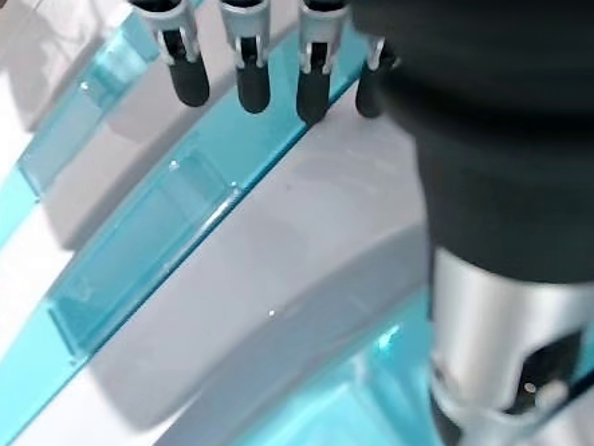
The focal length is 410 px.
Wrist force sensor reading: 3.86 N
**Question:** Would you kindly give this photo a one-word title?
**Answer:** Reaching

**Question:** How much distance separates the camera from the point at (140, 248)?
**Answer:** about 22.6 centimetres

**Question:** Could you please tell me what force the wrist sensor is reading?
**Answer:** 3.86 N

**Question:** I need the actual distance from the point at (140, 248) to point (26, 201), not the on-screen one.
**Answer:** about 14.0 centimetres

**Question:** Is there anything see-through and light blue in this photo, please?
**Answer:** Yes, there is.

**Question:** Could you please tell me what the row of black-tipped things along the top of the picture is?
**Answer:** Robotic gripper fingers

